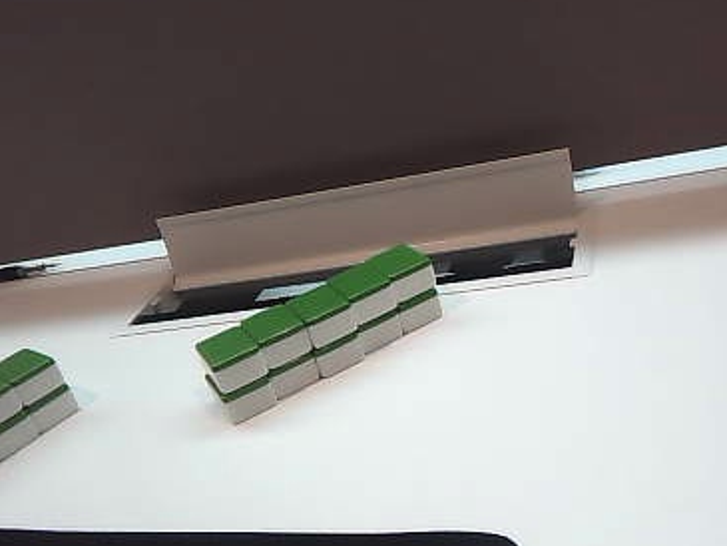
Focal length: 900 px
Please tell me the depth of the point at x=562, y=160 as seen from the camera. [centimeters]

I'd say 70.7 centimeters.

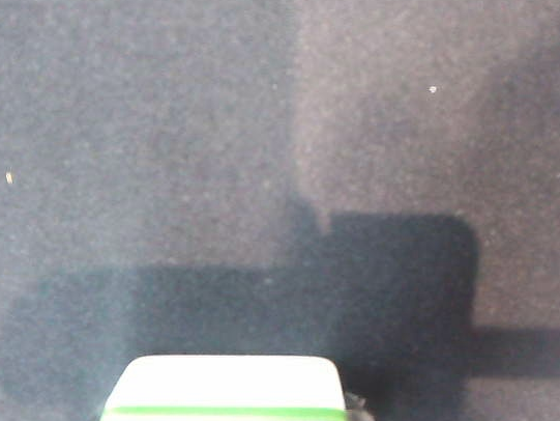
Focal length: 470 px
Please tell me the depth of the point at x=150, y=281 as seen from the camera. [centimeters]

I'd say 10.0 centimeters.

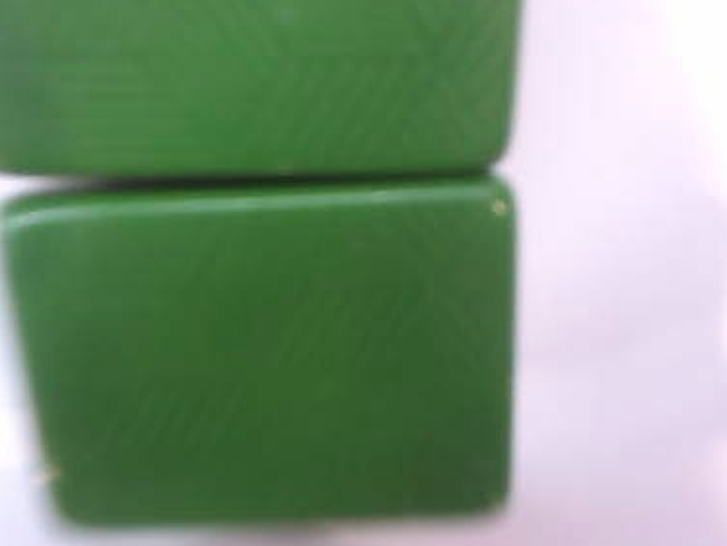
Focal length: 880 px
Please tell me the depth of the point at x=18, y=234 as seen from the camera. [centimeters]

I'd say 7.2 centimeters.

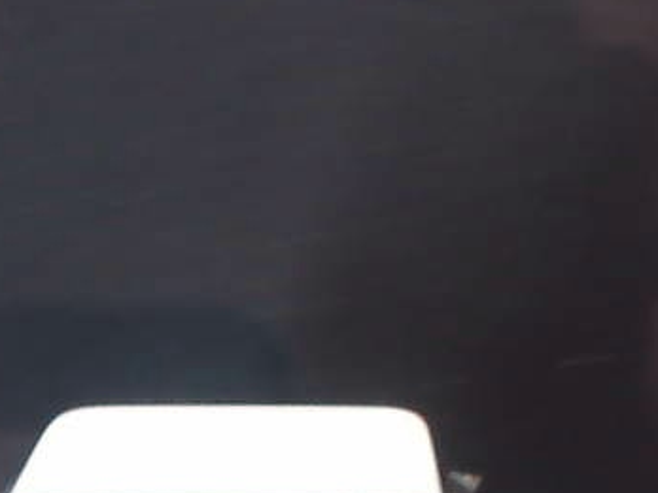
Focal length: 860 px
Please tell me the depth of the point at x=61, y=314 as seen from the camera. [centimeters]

I'd say 14.9 centimeters.

